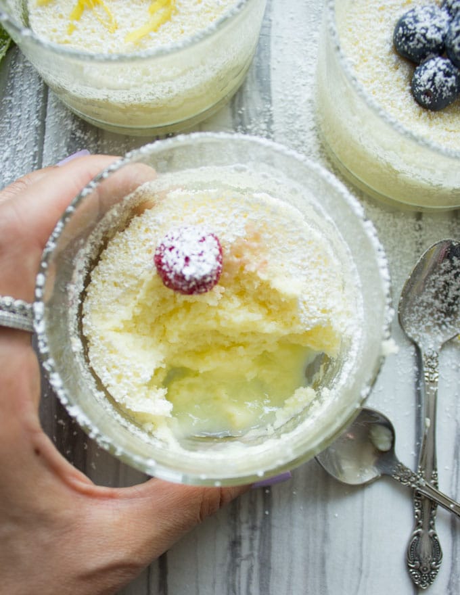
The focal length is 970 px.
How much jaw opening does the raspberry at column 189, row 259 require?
Roughly 1.8 centimetres
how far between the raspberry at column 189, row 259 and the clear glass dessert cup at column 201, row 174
Roughly 3.6 centimetres
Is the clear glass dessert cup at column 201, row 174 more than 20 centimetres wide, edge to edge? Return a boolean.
False
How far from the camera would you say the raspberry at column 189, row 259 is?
Roughly 23.7 centimetres
